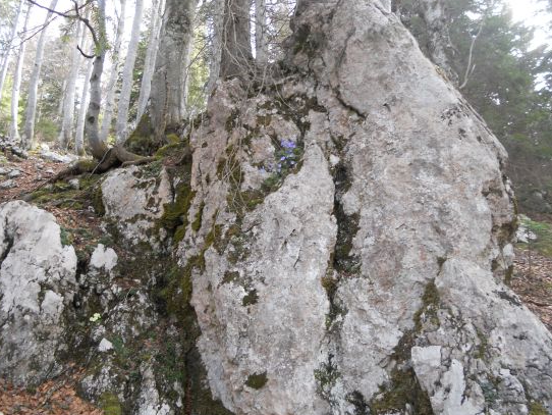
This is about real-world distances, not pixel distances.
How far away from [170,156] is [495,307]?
4.32 metres

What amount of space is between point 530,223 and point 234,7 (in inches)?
317

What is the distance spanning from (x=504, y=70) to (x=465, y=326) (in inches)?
497

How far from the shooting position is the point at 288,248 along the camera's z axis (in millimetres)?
3437

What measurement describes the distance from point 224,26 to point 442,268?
3331 mm

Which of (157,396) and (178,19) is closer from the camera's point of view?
(157,396)

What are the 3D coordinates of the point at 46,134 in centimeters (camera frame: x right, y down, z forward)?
(-1235, -395, 1924)

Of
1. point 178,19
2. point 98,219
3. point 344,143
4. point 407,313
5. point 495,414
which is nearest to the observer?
point 495,414

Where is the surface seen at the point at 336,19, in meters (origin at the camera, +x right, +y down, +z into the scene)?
(0.73, -2.27, 4.40)

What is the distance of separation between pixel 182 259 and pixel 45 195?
297cm

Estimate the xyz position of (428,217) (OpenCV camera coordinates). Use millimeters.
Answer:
(1371, 88, 3361)

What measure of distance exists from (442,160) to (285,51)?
2.49 metres

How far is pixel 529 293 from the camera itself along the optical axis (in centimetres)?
497

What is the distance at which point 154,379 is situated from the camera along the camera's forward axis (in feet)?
11.6

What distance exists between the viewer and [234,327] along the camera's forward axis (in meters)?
3.26

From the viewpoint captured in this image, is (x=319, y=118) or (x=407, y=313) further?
(x=319, y=118)

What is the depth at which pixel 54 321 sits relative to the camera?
12.2 feet

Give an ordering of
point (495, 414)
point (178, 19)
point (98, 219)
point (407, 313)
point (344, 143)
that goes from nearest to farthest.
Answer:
point (495, 414)
point (407, 313)
point (344, 143)
point (98, 219)
point (178, 19)

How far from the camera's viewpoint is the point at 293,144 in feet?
13.4

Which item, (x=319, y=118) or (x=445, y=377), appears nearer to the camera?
(x=445, y=377)

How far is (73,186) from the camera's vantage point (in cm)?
585

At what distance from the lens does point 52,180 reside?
607 cm

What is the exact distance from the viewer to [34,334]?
11.8 feet
